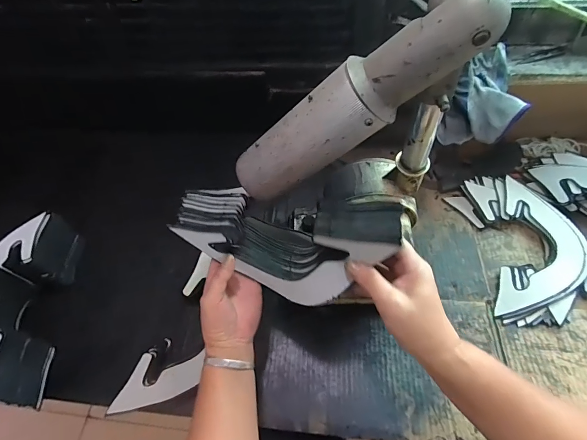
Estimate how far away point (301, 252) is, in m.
0.35
